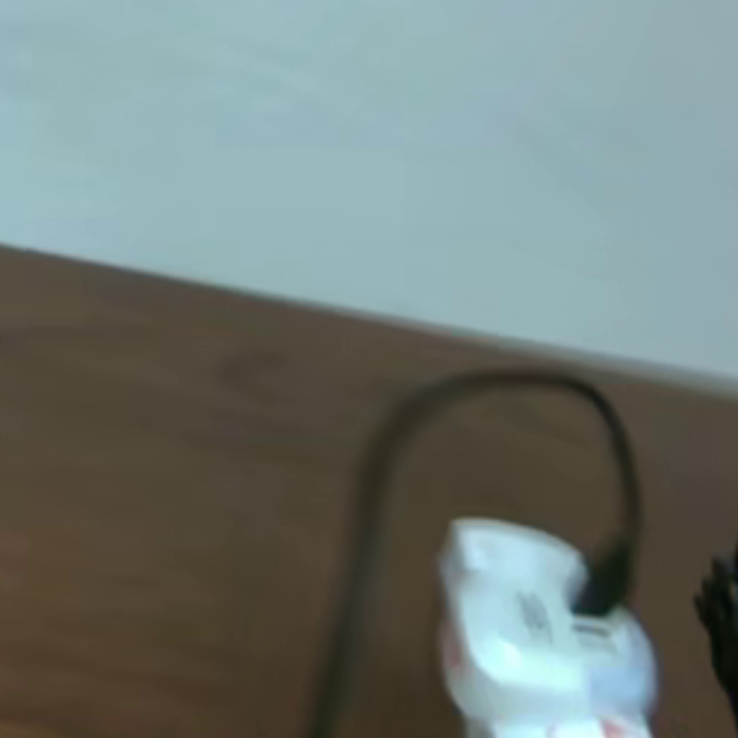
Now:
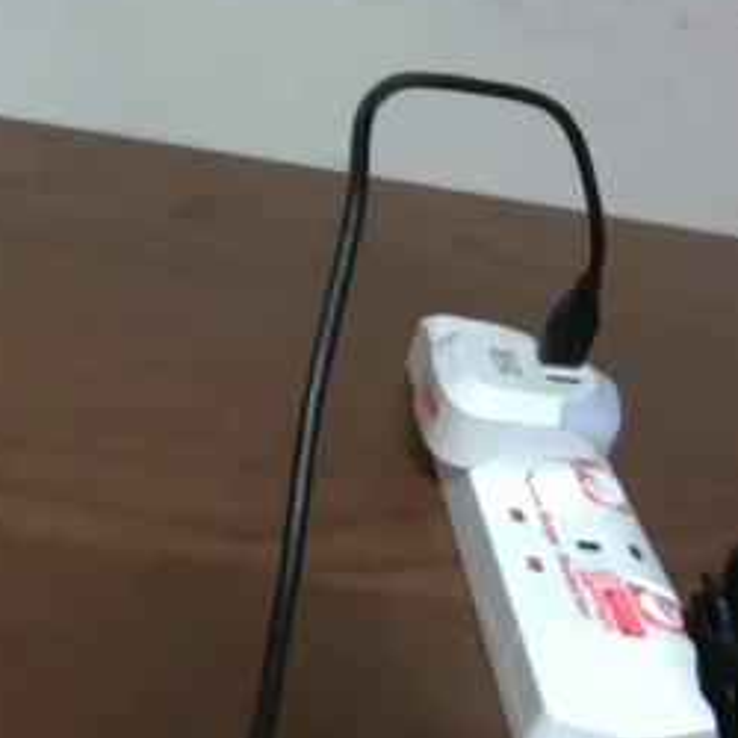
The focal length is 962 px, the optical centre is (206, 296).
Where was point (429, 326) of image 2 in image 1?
[464, 541]
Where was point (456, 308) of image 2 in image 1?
[502, 506]
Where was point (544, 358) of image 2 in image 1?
[575, 606]
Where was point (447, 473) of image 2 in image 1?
[468, 718]
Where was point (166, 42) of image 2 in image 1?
[221, 193]
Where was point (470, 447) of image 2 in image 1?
[492, 704]
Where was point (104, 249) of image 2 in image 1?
[146, 420]
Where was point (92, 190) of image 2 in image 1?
[140, 346]
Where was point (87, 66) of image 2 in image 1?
[142, 212]
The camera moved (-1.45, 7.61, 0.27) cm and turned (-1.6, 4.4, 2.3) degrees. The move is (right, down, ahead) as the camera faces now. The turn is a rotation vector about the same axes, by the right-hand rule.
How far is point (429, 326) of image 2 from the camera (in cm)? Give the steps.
Match in image 1: (464, 541)
Lens distortion: small
Without the rotation = (464, 541) rotated by (1.6, -4.4, -2.3) degrees = (394, 500)
Disparity in y = 500 - 326 = 174 px
Pixels from centre = 500 - 296 = 204 px
Depth = (focal length × move down - pixels from centre × move ahead) / disparity = (962 × 7.61 - 204 × 0.27) / 174 = (7320.82 - 55.08) / 174 = 7265.74 / 174 = 41.8 cm
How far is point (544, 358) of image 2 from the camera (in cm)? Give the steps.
Match in image 1: (575, 606)
Lens distortion: small
Without the rotation = (575, 606) rotated by (1.6, -4.4, -2.3) degrees = (501, 556)
Disparity in y = 556 - 358 = 198 px
Pixels from centre = 556 - 296 = 260 px
Depth = (focal length × move down - pixels from centre × move ahead) / disparity = (962 × 7.61 - 260 × 0.27) / 198 = (7320.82 - 70.2) / 198 = 7250.62 / 198 = 36.6 cm
